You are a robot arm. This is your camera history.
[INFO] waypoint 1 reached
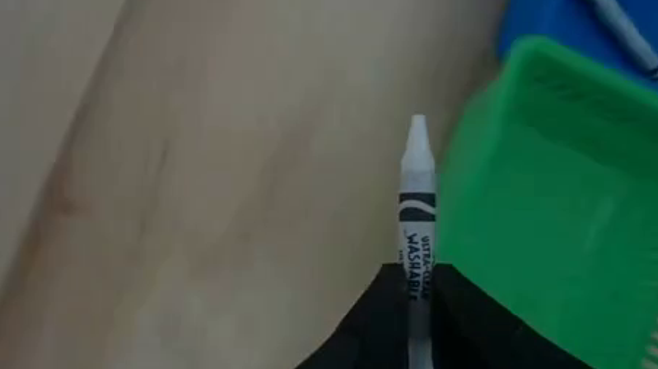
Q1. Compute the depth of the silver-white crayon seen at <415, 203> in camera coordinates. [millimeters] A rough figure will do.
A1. 96 mm.

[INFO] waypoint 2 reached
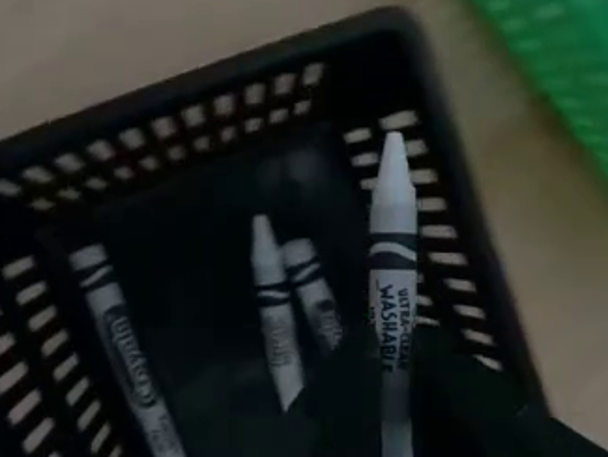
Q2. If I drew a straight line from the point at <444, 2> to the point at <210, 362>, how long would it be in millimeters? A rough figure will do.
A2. 126 mm.

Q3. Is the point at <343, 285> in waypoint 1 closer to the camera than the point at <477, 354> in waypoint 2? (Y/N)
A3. N.

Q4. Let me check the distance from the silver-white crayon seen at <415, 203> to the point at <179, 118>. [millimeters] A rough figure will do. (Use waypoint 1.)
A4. 109 mm.

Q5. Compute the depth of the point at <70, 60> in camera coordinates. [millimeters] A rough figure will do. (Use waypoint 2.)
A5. 166 mm.

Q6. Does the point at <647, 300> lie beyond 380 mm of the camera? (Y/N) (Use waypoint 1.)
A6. N.

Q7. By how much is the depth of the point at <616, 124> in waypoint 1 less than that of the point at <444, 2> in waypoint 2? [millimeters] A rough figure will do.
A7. 24 mm.

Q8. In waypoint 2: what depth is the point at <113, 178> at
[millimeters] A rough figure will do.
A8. 150 mm.

